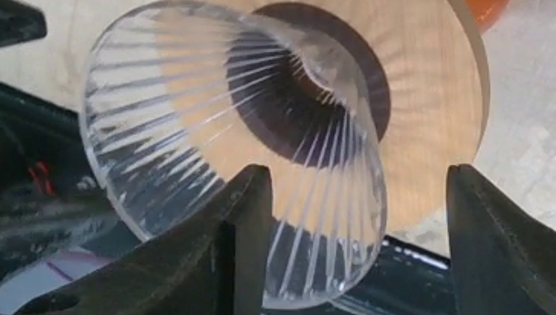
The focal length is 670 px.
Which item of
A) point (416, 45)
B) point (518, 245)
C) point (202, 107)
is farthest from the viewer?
point (202, 107)

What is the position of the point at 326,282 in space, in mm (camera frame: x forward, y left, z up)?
(201, -15, -37)

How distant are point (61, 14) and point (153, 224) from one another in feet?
0.987

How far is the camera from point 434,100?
0.657 ft

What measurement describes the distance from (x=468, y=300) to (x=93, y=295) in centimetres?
6.7

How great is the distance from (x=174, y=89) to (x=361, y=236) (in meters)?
0.079

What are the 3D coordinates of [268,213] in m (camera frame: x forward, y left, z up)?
(0.146, 0.002, -0.012)

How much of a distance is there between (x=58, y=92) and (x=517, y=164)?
0.340m

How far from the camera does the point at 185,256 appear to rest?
95 millimetres

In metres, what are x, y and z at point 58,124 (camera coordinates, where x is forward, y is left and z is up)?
(0.528, 0.164, 0.026)

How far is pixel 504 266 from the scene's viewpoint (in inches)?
3.45

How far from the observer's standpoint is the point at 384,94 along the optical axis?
208mm

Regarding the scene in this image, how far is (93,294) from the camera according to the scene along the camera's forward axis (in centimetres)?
8.2

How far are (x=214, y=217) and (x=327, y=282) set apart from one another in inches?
3.78

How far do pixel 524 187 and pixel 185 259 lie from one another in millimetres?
307

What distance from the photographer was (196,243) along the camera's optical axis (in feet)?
0.328

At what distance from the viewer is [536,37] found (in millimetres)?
314

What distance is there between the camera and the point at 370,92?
0.209 m

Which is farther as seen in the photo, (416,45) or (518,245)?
(416,45)

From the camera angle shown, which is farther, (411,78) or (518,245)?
(411,78)

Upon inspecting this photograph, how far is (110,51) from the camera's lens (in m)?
0.202

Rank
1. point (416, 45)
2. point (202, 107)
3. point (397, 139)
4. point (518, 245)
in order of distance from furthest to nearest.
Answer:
1. point (202, 107)
2. point (397, 139)
3. point (416, 45)
4. point (518, 245)
